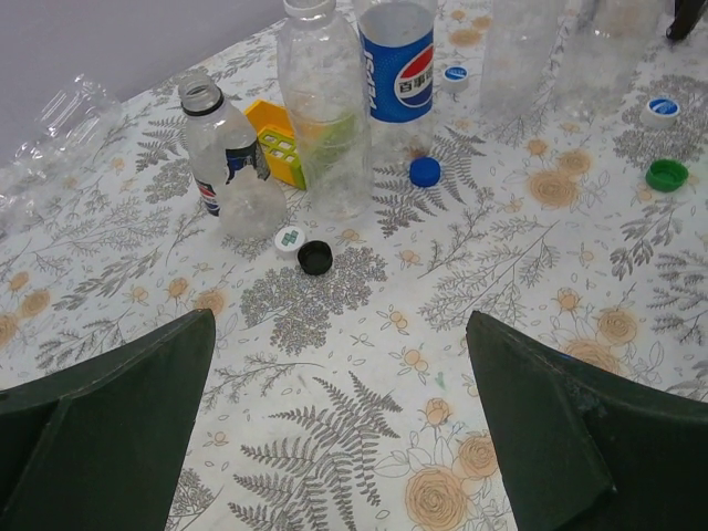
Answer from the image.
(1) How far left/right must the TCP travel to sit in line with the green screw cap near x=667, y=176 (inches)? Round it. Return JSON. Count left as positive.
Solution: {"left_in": -12}
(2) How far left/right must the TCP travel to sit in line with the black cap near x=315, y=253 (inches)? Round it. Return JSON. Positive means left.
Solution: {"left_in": 1}
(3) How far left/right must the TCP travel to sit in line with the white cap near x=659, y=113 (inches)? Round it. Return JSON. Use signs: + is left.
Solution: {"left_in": -12}
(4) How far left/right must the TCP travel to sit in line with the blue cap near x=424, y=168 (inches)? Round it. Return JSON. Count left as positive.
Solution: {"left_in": -3}
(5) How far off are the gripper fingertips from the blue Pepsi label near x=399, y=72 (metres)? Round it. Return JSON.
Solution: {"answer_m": 0.26}
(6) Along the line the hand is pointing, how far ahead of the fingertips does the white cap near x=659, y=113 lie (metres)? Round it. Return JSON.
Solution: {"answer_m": 0.30}
